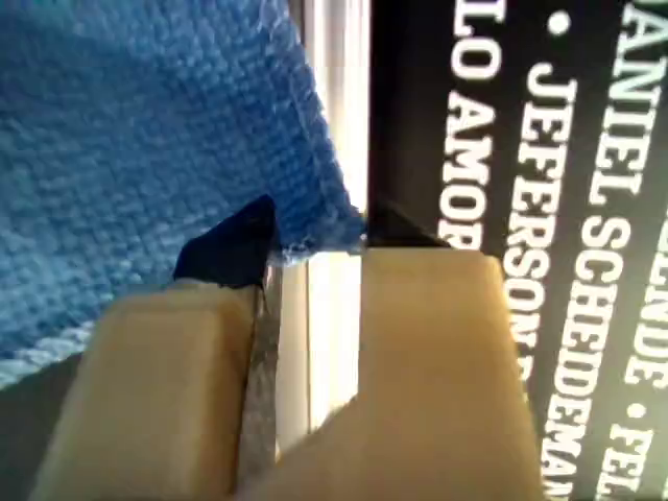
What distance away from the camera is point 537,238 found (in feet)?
1.104

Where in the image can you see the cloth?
[136,136]

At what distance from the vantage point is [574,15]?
0.286 metres

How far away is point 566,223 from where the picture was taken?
0.328m

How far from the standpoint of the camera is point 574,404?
1.220ft

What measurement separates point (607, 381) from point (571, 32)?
0.224m

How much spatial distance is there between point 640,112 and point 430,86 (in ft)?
0.389

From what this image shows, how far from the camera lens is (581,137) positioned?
307 millimetres

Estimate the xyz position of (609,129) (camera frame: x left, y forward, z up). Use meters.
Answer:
(-0.153, 0.302, 0.081)

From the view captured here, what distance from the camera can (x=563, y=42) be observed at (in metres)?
0.292

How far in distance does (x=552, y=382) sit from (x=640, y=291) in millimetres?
86

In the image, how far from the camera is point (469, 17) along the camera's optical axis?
300 millimetres

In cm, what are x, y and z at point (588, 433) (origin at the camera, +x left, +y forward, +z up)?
(-17.6, 37.8, -11.7)

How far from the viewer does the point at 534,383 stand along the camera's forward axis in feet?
1.229

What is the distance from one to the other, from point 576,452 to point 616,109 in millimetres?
242
